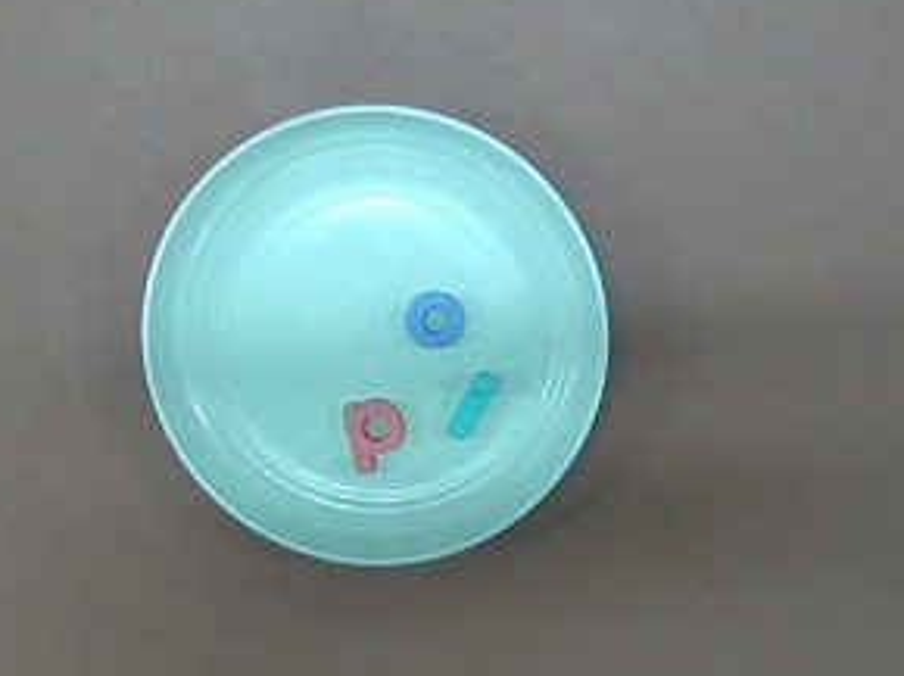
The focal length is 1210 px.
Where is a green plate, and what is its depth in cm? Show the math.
Position in the image: (375, 306)
Edge pixels: (144, 336), (606, 336)
Size in the image = 606 - 144 = 462 px
Real size ~ 19.5 cm
Distance from the camera = focal length * real size / size in the image = 1210 * 19.5 / 462 = 51.1 cm
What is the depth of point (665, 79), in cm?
50.5
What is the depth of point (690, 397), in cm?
53.0
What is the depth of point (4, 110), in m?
0.525
